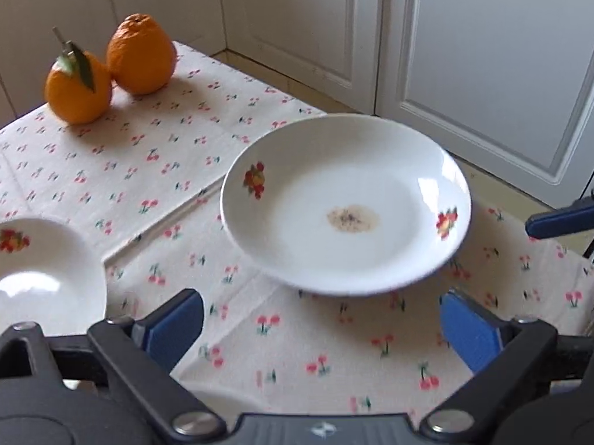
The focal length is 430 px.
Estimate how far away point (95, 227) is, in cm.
31.9
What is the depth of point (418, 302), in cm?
27.7
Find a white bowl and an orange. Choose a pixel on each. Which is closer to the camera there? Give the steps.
White bowl: pixel (339, 205), depth ~ 32.9 cm
Orange: pixel (142, 53), depth ~ 41.7 cm
Compare the depths: 32.9 < 41.7
Closer: white bowl
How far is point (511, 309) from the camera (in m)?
0.270
